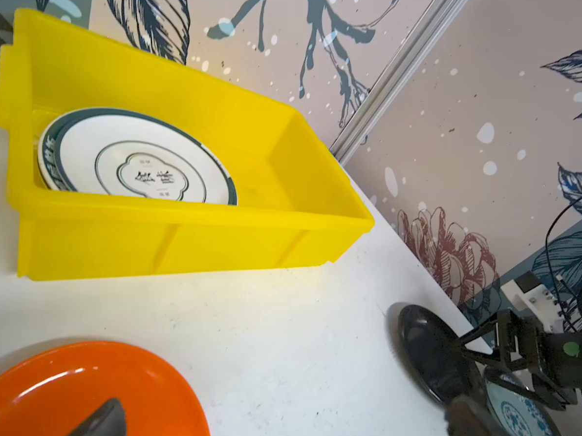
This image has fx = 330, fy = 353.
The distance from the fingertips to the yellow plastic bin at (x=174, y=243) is 21.5 centimetres.
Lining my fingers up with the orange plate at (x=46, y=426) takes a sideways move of 14.6 centimetres to the left.
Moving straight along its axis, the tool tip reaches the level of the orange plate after 6.5 centimetres.
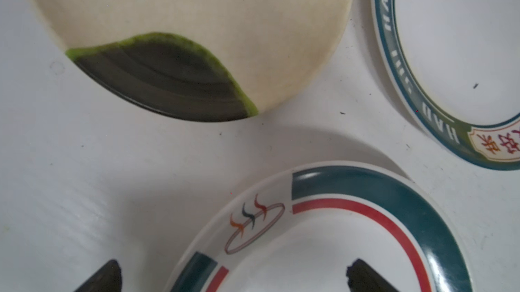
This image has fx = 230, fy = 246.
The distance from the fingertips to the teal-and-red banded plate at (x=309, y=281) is 6.1 centimetres.
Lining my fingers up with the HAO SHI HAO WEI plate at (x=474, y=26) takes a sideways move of 15.8 centimetres to the right.
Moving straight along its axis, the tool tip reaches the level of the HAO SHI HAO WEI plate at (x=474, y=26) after 10.5 centimetres.
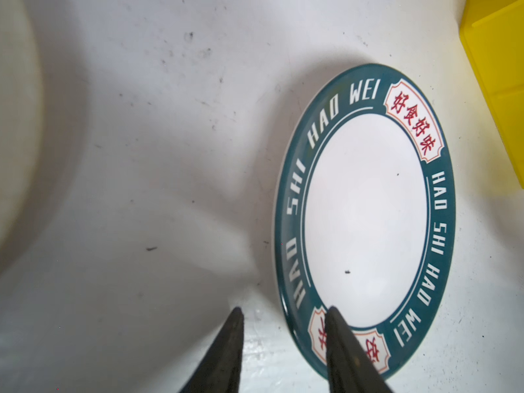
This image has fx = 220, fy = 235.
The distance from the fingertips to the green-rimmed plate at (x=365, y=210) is 8.7 centimetres.
